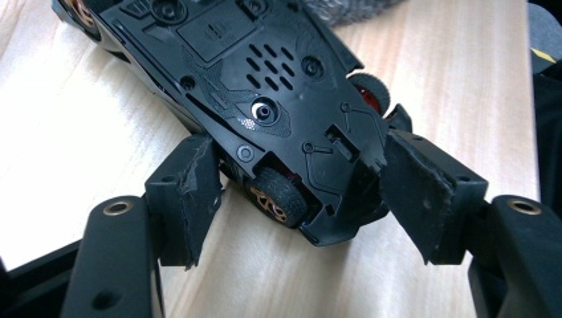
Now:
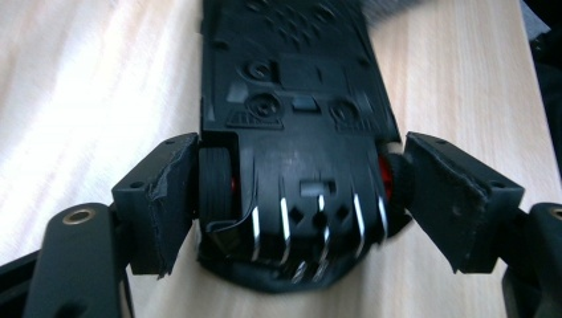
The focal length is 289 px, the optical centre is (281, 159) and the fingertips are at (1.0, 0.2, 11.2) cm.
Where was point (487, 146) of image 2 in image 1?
[467, 144]
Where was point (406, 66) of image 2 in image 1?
[396, 59]
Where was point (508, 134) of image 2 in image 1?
[491, 135]
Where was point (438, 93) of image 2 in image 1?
[425, 88]
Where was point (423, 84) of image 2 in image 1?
[411, 78]
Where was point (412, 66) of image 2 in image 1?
[403, 60]
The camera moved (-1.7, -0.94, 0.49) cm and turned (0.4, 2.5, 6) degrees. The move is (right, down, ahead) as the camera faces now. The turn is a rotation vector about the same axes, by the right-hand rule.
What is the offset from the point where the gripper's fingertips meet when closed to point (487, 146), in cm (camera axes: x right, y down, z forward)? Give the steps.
Match in image 1: (467, 144)
Lens distortion: small
With the camera's turn undone = (467, 144) rotated by (-0.4, -2.5, -6) degrees = (447, 128)
Shift in x = 447 − 487 = -40 px
Pixels from centre = 447 − 281 = 166 px
Depth = (focal length × move right − pixels from centre × move ahead) / shift = (289 × (-1.7) − 166 × 0.49) / (-40) = (-491.3 − 81.34) / (-40) = -572.64 / (-40) = 14.3 cm
Right of the camera = (x − centre x) × depth / focal length = (487 − 281) × 14.3 / 289 = 10.2 cm
Down from the camera = (y − centre y) × depth / focal length = (146 − 159) × 14.3 / 289 = -0.6 cm
From the fingertips = (right, down, depth) − fingertips = (10.2, -0.6, 14.3) − (1.0, 0.2, 11.2) = (9.2, -0.8, 3.1) cm
If I closed now, would that point be between the fingertips? no
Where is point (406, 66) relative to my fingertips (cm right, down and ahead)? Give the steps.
Match in image 1: (396, 59)
Lens distortion: small
With the camera's turn undone = (396, 59) rotated by (-0.4, -2.5, -6) degrees = (371, 52)
Shift in x = 371 − 406 = -35 px
Pixels from centre = 371 − 281 = 90 px
Depth = (focal length × move right − pixels from centre × move ahead) / shift = (289 × (-1.7) − 90 × 0.49) / (-35) = (-491.3 − 44.1) / (-35) = -535.4 / (-35) = 15.3 cm
Right of the camera = (x − centre x) × depth / focal length = (406 − 281) × 15.3 / 289 = 6.6 cm
Down from the camera = (y − centre y) × depth / focal length = (66 − 159) × 15.3 / 289 = -4.9 cm
From the fingertips = (right, down, depth) − fingertips = (6.6, -4.9, 15.3) − (1.0, 0.2, 11.2) = (5.6, -5.1, 4.1) cm
If I closed now, would that point be between the fingertips? no
